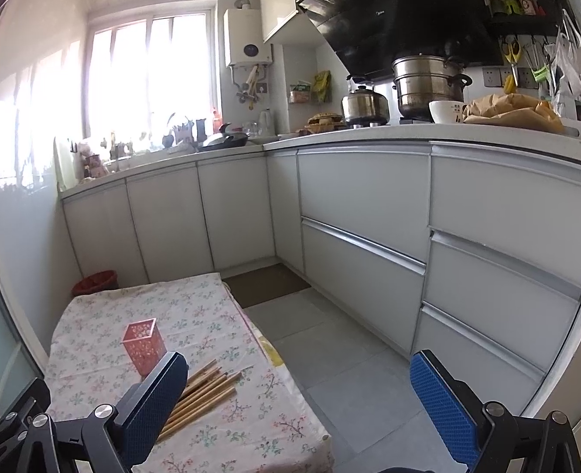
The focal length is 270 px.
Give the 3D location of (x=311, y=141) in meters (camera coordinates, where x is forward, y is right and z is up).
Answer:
(1.015, 0.080, 0.377)

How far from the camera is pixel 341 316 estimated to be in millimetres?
1157

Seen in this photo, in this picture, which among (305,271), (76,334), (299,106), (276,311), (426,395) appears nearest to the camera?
(426,395)

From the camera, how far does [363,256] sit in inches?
35.88

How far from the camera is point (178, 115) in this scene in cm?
176.5

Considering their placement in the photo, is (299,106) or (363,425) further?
(299,106)

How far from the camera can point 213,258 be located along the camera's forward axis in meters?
1.533

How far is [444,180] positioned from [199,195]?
1.215 m

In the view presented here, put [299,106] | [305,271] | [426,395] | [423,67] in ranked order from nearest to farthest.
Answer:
[426,395] < [423,67] < [305,271] < [299,106]

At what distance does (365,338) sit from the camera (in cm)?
99.1

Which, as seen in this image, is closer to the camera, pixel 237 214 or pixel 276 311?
pixel 276 311

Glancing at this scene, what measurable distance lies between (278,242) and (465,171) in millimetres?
1251

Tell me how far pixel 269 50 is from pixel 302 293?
1.784 m

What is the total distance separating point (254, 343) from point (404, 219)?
20.13 inches

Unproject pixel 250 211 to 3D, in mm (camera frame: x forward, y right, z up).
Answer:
(1566, -233, 148)

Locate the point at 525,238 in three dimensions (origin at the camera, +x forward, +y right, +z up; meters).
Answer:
(0.373, 0.452, 0.017)

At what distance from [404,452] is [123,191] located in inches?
63.18

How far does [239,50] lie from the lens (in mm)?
1623

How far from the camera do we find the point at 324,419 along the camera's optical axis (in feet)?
2.124

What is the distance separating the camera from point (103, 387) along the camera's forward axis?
426 millimetres

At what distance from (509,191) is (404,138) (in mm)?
309

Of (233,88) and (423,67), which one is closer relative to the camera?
(423,67)

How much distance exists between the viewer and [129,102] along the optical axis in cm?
159.4
